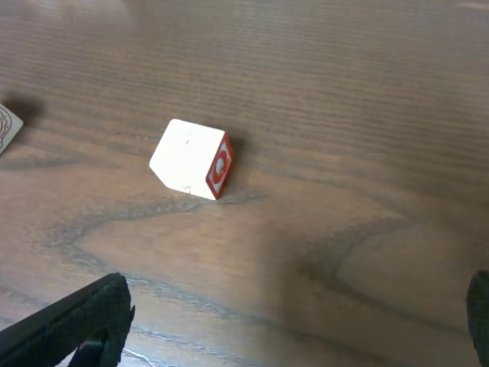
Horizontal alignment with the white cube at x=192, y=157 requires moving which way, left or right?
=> left
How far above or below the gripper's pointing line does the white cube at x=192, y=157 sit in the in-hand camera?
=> up 7 mm
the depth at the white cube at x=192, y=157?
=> 171 mm
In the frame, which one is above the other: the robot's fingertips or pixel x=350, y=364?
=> the robot's fingertips
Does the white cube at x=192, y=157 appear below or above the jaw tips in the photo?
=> above
